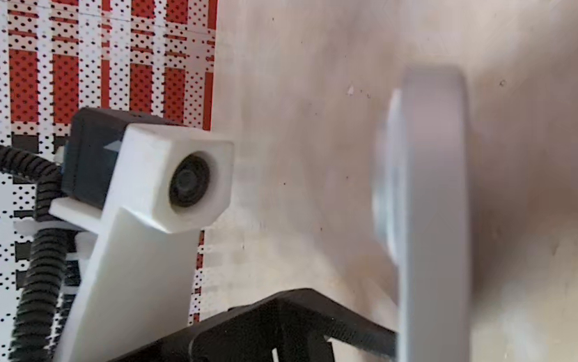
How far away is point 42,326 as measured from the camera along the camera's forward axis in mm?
183

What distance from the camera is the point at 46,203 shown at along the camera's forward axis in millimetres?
195

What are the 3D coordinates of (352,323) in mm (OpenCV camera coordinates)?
(29, 57, 204)

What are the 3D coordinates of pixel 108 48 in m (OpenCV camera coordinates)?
(-0.181, -0.134, 0.579)

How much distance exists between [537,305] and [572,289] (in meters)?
0.015

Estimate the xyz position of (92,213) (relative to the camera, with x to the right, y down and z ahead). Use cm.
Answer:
(-6.1, 1.0, 18.2)

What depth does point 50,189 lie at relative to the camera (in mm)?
197

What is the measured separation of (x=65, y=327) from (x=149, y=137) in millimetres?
64

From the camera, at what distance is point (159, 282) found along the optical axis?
0.645ft

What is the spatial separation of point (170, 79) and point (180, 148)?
0.455 m

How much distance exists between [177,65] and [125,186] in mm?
454

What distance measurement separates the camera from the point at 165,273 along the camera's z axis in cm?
19.8

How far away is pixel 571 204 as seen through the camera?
0.124 m

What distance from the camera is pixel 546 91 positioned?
13.2 centimetres

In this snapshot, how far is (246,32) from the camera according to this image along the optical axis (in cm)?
43.6

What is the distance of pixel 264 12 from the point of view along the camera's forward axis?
1.282 ft
